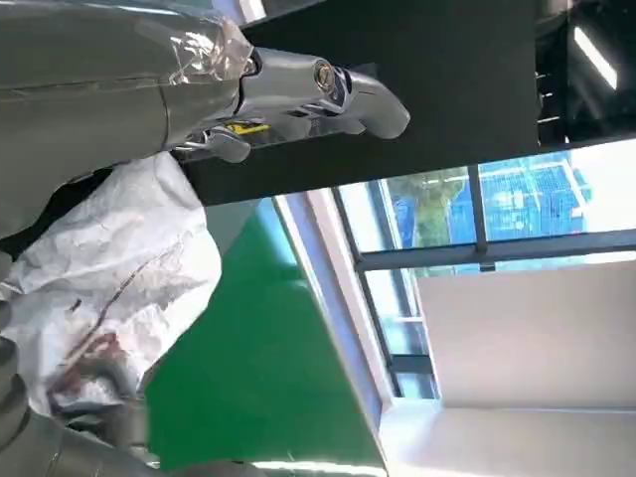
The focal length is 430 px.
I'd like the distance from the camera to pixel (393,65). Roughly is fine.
About 29 centimetres.
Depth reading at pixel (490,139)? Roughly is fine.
About 30 centimetres.
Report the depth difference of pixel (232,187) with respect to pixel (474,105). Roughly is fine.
About 10 centimetres.
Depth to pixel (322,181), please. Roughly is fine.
About 37 centimetres.
